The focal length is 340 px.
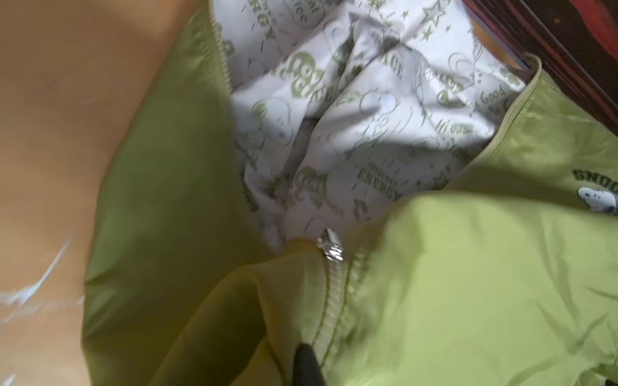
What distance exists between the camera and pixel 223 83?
238 mm

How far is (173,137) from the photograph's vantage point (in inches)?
8.85

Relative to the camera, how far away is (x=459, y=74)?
0.338 meters

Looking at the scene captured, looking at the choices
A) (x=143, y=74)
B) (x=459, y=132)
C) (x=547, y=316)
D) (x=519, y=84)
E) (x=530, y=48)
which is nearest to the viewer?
(x=143, y=74)

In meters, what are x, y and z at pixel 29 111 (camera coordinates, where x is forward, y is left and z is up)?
(0.196, 0.175, 0.048)

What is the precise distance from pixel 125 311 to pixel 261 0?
242 millimetres

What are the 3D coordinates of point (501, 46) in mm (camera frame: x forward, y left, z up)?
(530, -293, 211)

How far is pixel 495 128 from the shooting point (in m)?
0.319

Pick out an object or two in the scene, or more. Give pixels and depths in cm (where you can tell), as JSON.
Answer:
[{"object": "silver slider", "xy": [332, 244]}, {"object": "chest logo", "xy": [605, 196], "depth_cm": 31.4}]

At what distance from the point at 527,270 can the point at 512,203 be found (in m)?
0.046

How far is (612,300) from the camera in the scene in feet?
0.919

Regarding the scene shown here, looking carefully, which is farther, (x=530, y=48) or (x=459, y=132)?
(x=530, y=48)

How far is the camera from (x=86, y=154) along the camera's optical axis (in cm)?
21.2

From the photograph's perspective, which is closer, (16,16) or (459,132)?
(16,16)

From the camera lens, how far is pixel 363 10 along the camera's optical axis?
303 mm

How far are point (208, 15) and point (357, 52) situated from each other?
0.397 feet

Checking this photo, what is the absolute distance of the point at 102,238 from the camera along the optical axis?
0.684 ft

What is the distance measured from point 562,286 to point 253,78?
0.264 meters
